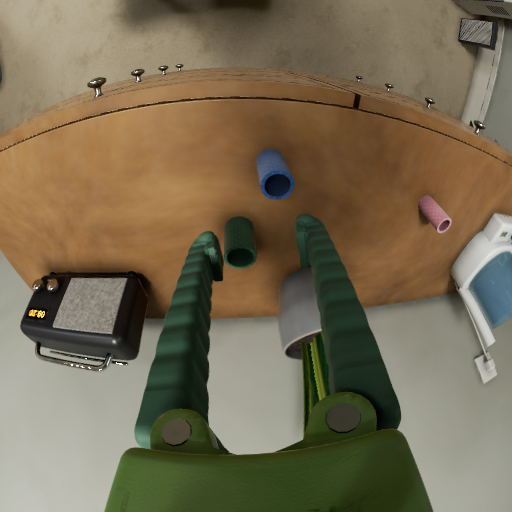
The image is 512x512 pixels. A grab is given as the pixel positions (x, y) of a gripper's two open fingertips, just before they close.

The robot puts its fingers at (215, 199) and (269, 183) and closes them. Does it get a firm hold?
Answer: No

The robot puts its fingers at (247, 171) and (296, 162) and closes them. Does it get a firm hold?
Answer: Yes

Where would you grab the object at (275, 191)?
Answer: [[249, 180], [297, 166]]

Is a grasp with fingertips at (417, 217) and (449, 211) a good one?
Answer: Yes

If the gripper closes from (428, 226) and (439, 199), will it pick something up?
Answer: Yes

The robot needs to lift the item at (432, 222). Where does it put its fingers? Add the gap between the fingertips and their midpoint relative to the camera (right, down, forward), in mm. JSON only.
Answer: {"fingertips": [[423, 224], [444, 202]], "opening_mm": 54, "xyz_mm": [296, -70, 318]}

